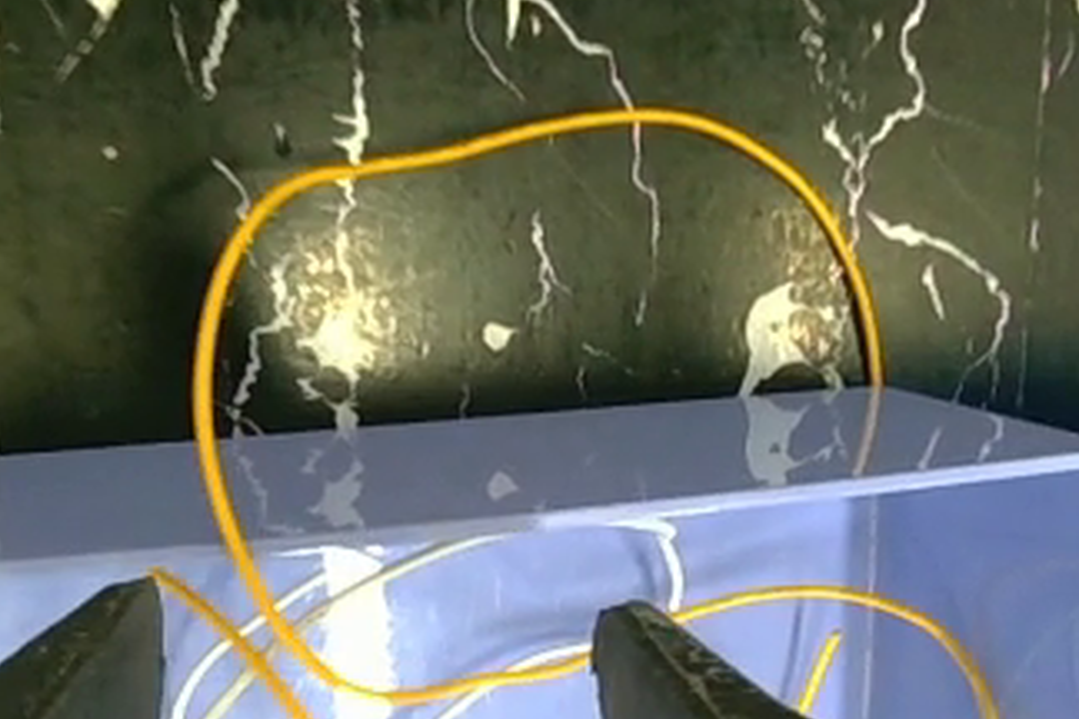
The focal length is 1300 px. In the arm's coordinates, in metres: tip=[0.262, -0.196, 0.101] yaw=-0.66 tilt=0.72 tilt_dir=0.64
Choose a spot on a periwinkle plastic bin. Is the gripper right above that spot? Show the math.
Periwinkle plastic bin: at (1010, 527)
Going straight down, the gripper lands at: (278, 485)
Gap right in the image ≈ 0.119 m
Gap up in the image ≈ -0.003 m
Image right, in the arm's axes = (cos(yaw), sin(yaw)) = (cos(-0.66), sin(-0.66)) = (0.790, -0.613)
Image up, in the arm's axes = (-sin(yaw), cos(yaw)) = (0.613, 0.790)
Move = gap right * image right + gap up * image up = 0.119 * (0.790, -0.613) + (-0.003) * (0.613, 0.790) = (0.092, -0.075) m
Goal = tip + move = (0.262, -0.196) + (0.092, -0.075) = (0.354, -0.271) m
Length of the move = sqrt(0.092^2 + (-0.075)^2) = 0.119 m
Lined up (within 0.02 m)? 0.119 >= 0.02, so no
